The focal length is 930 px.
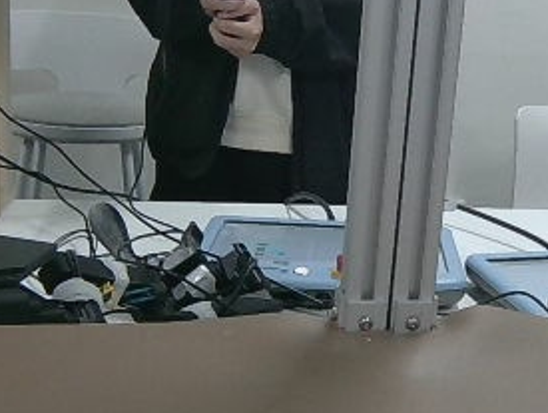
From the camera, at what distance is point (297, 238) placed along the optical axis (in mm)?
1100

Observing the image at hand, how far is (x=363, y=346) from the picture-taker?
606mm

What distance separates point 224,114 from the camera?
1550 mm

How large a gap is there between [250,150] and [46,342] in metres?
0.99

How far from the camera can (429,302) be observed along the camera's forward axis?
622 millimetres

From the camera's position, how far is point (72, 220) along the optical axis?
1.23m

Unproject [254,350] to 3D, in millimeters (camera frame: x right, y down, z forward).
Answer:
(-12, 91, 598)

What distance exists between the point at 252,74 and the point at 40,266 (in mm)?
873

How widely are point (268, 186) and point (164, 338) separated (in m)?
0.99

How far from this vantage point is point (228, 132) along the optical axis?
157.1 cm

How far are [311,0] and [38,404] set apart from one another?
41.30 inches

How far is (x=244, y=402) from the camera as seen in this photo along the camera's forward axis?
531mm

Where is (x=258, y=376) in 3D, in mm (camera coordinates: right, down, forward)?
(-9, 101, 564)

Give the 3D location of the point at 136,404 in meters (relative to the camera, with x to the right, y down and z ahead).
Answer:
(-0.075, 0.109, 0.530)

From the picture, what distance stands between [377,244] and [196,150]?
0.97 meters

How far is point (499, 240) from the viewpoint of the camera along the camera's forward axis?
3.830 ft

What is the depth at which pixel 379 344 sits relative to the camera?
2.001 ft
